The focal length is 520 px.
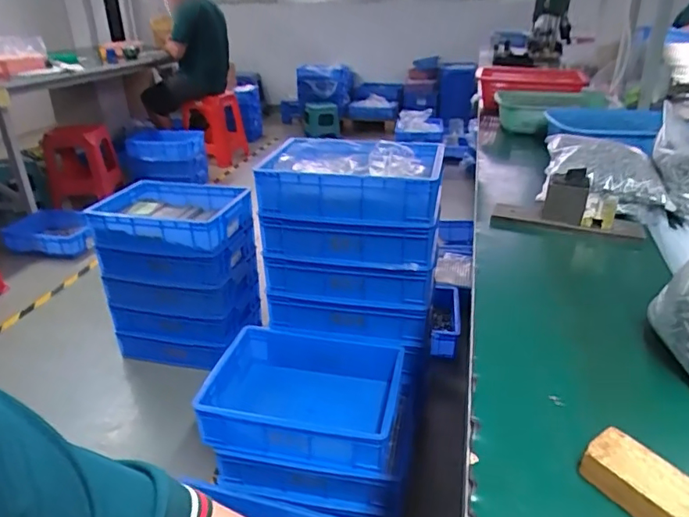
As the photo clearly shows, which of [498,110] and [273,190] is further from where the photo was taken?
[498,110]

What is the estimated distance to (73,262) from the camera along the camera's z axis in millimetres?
2260

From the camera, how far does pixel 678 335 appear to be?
46.3 cm

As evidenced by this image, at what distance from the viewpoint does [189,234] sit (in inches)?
56.27

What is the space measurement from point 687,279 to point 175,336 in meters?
1.419

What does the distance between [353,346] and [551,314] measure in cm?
65.1

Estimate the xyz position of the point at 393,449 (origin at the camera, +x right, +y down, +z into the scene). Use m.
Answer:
(0.104, 0.405, 1.103)

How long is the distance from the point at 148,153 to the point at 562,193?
8.103 feet

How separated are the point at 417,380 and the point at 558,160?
667mm

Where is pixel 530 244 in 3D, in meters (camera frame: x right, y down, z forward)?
(0.273, -0.021, 0.762)

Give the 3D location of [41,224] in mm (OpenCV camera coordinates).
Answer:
(-1388, -155, 2378)

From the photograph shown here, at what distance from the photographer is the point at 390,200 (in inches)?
43.39

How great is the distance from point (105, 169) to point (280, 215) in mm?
1896

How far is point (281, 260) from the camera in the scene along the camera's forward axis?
122.1cm

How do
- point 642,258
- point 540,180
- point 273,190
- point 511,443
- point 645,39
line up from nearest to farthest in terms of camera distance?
point 511,443 → point 642,258 → point 540,180 → point 273,190 → point 645,39

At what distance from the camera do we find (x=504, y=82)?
1.382 meters

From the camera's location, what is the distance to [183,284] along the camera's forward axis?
1.513m

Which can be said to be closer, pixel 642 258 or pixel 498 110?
pixel 642 258

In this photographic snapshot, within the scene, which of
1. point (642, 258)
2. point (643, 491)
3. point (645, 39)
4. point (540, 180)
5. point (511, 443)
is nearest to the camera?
point (643, 491)

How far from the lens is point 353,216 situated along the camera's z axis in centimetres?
112.8

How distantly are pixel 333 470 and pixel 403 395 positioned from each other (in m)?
0.298

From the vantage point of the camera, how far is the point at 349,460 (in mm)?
1028

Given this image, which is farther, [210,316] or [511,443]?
[210,316]
